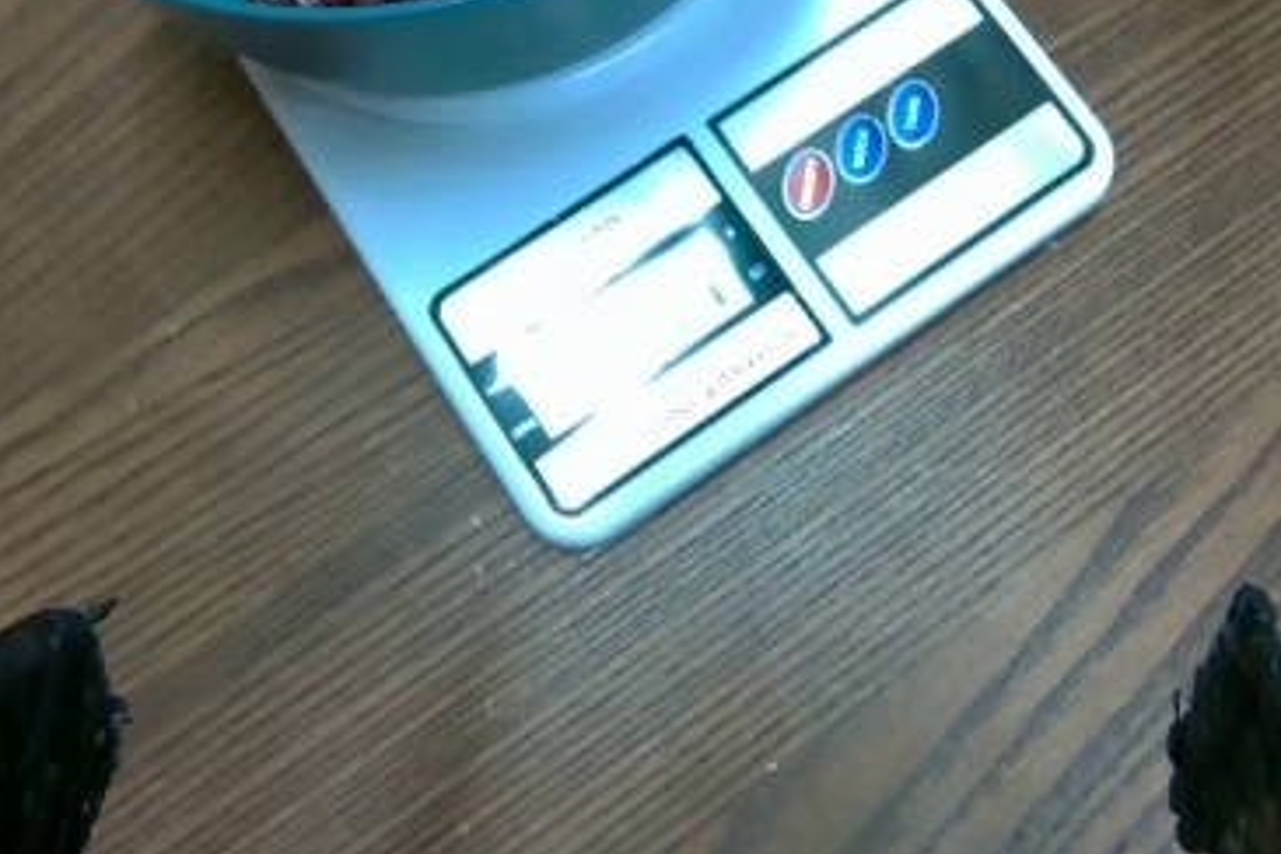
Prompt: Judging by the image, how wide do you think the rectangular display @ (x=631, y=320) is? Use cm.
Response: 6.7 centimetres.

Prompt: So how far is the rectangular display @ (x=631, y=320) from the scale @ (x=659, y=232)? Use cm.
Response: 2.0 centimetres.

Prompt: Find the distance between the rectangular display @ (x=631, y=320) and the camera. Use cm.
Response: 24.4 centimetres.

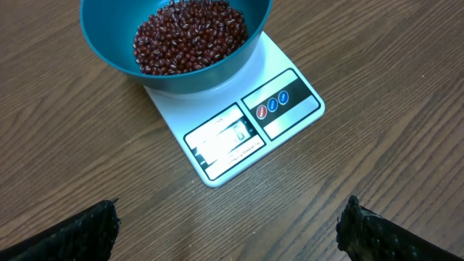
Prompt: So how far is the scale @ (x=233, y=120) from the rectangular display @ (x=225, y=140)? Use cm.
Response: 2.3 centimetres.

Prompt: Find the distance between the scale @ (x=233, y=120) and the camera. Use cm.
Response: 24.9 centimetres.

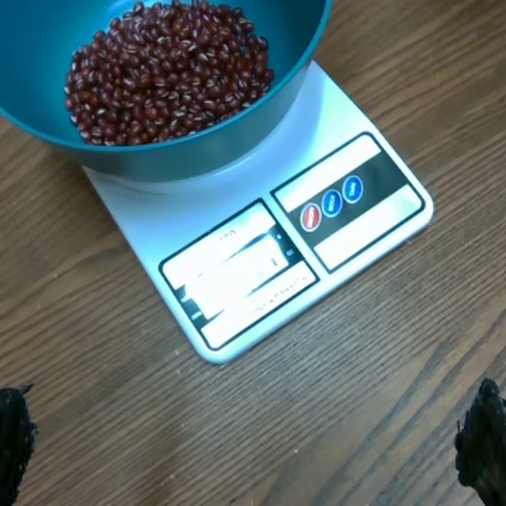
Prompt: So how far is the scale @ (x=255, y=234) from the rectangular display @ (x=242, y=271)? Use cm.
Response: 2.2 centimetres.

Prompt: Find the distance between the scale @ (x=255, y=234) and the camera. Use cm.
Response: 24.9 centimetres.

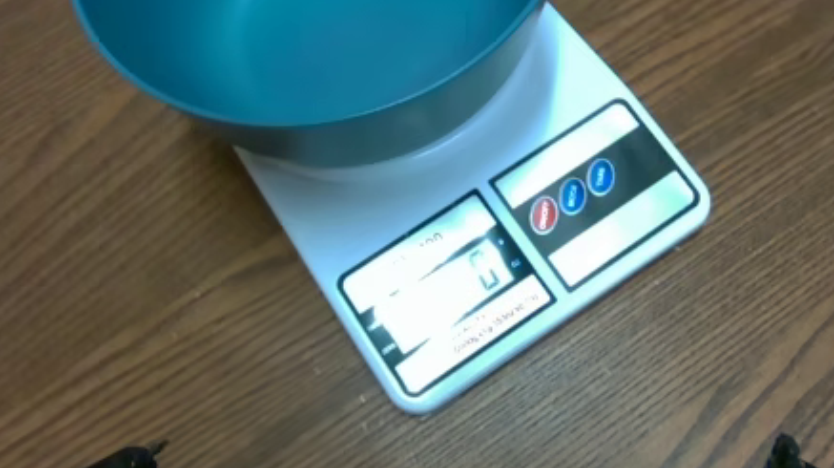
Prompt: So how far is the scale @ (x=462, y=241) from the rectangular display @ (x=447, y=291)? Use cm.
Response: 2.1 centimetres.

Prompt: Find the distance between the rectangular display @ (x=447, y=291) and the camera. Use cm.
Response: 24.3 centimetres.

